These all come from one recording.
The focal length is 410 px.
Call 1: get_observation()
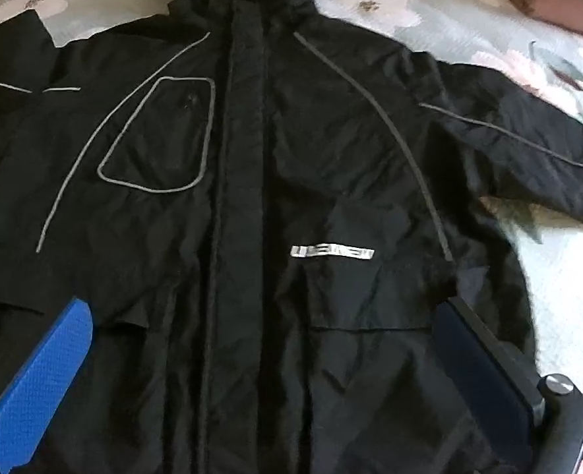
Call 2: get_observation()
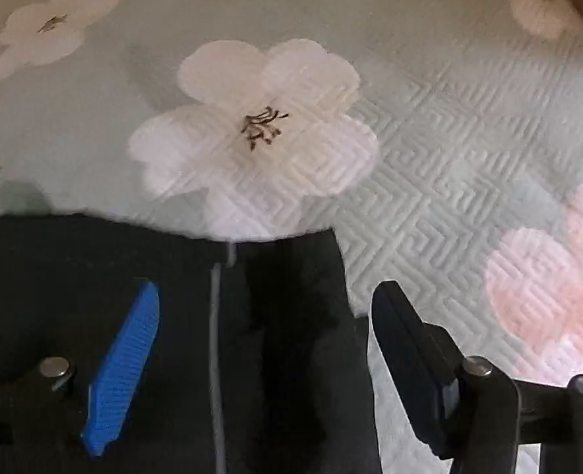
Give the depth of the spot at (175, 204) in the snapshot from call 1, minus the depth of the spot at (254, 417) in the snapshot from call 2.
152mm
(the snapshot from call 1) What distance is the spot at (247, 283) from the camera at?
344mm
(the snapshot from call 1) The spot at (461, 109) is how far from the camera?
471mm
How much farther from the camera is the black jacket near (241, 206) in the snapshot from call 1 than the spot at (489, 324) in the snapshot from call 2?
124mm
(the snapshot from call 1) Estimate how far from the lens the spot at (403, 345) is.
331mm
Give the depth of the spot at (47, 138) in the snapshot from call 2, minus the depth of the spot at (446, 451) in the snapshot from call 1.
46mm
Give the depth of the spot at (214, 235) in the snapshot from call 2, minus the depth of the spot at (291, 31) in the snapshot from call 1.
-225mm
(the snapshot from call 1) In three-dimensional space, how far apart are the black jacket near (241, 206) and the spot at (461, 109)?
312mm
